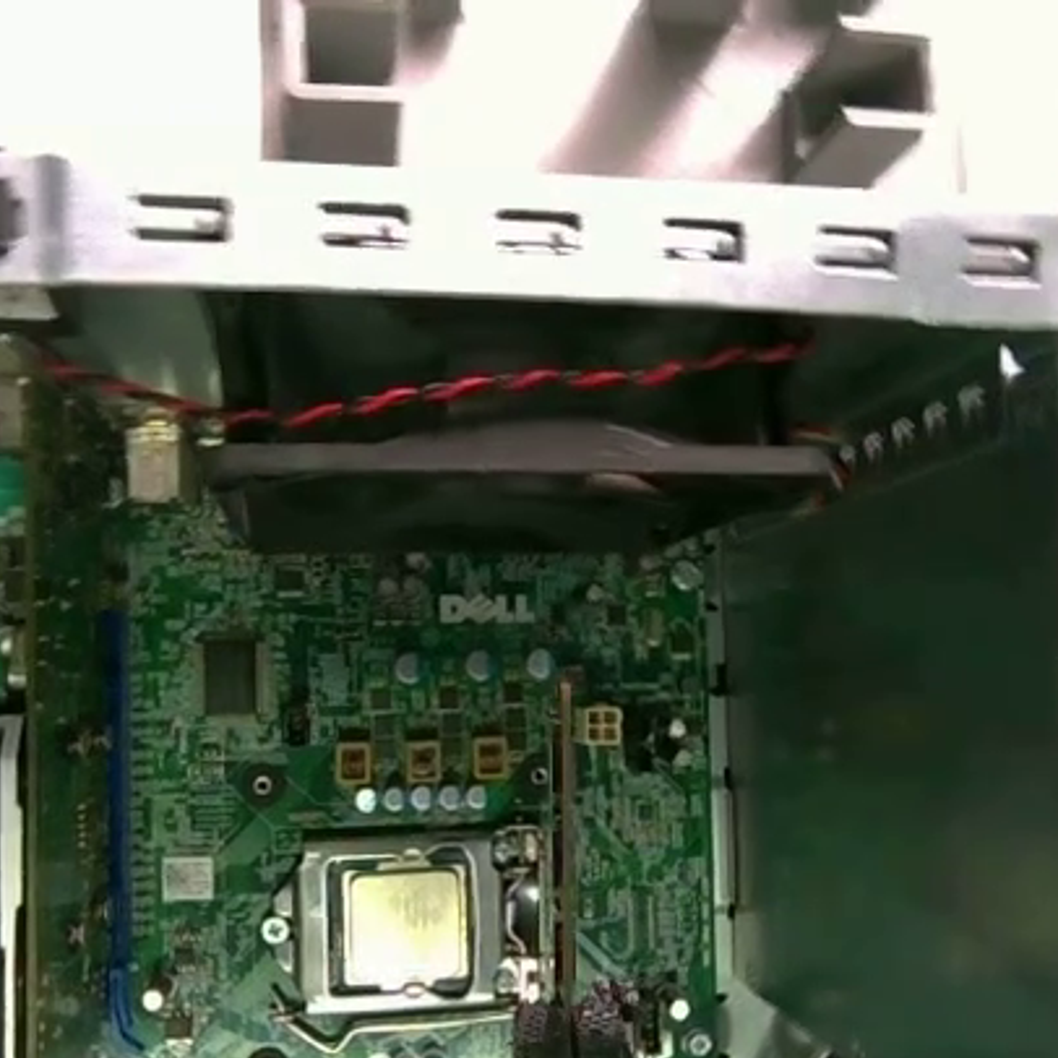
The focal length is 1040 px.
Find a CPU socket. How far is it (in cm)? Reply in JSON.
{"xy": [394, 913], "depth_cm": 27.4}
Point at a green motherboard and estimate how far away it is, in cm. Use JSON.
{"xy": [280, 741], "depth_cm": 27.7}
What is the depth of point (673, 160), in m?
0.311
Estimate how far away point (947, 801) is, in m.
0.193
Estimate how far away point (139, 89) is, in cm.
29.2
